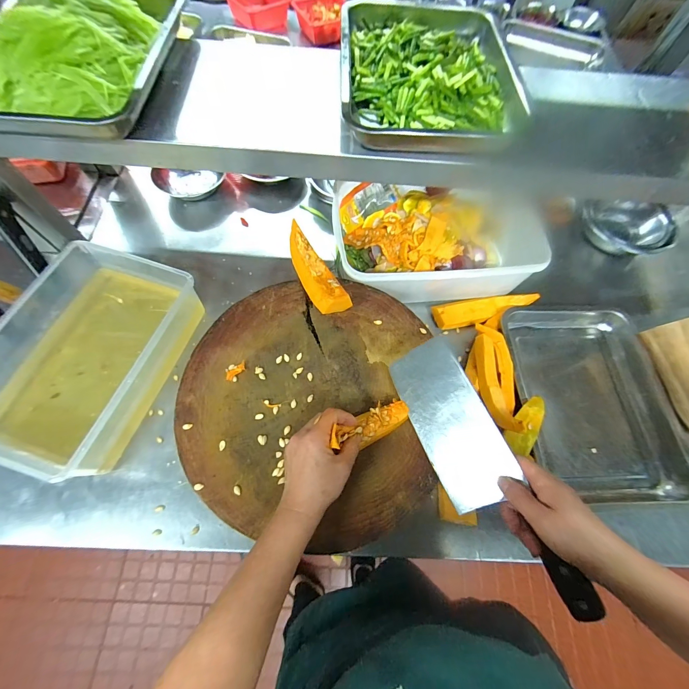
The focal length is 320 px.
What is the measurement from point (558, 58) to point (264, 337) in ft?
4.99

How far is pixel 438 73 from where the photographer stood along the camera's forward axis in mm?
436

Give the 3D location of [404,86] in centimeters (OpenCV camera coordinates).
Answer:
(8.6, -37.3, 45.7)

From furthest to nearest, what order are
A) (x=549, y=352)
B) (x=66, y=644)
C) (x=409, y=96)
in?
(x=66, y=644) > (x=549, y=352) > (x=409, y=96)

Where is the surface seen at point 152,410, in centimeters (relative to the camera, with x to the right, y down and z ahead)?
(-32.9, 11.2, 54.0)

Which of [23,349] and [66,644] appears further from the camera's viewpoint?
[66,644]

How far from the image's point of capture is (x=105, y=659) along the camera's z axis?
1.04 meters

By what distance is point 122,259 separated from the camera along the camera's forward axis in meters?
0.57

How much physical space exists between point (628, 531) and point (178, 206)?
3.537 feet

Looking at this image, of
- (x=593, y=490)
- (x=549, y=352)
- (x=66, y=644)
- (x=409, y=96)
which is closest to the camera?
(x=409, y=96)

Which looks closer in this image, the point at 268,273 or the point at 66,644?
the point at 268,273

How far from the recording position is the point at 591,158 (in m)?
0.54

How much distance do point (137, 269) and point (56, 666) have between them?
4.634 feet

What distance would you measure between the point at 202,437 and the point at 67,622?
1.28 metres

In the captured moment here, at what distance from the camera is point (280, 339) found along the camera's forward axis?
19.60 inches

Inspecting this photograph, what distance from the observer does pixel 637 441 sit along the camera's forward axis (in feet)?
1.83

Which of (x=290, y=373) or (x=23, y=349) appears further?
(x=23, y=349)

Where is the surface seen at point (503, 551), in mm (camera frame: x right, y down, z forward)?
(234, 304, 464)

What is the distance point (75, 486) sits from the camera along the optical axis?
49.2cm

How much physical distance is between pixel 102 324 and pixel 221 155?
0.38 metres

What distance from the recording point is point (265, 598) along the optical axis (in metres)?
0.28

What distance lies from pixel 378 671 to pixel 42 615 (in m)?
1.43

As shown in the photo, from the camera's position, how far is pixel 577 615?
0.31m
